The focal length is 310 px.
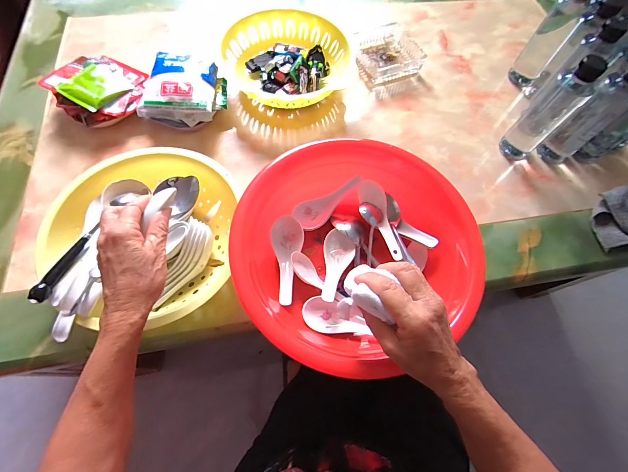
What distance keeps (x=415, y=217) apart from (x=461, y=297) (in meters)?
0.13

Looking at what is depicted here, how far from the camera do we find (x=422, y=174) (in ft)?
1.40

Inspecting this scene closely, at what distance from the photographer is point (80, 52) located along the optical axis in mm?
607

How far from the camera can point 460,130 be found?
1.890 ft

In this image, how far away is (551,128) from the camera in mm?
496

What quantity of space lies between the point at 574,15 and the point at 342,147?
0.47 meters

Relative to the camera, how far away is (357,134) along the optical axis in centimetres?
57.1

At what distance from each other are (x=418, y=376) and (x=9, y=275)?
54.1cm

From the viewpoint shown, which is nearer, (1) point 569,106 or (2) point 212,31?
(1) point 569,106

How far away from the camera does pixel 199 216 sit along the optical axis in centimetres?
47.9

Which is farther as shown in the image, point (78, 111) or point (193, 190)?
point (78, 111)

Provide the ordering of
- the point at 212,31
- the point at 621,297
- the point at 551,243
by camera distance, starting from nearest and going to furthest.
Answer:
the point at 551,243 → the point at 212,31 → the point at 621,297

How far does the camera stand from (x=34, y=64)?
0.59 m

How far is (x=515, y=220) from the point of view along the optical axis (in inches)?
19.75

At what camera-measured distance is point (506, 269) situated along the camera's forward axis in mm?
469

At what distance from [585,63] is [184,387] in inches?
39.95

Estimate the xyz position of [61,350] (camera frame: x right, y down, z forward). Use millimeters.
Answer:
(-329, 149, 402)

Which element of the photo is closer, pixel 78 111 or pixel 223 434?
pixel 78 111

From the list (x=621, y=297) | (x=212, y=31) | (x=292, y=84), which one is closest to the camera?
(x=292, y=84)

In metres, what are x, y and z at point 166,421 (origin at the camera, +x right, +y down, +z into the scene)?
(-0.362, 0.455, 0.757)

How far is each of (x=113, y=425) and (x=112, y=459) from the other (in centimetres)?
2.8

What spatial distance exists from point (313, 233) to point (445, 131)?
0.33m

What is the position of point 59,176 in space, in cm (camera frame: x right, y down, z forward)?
(-41.3, -9.7, 50.1)
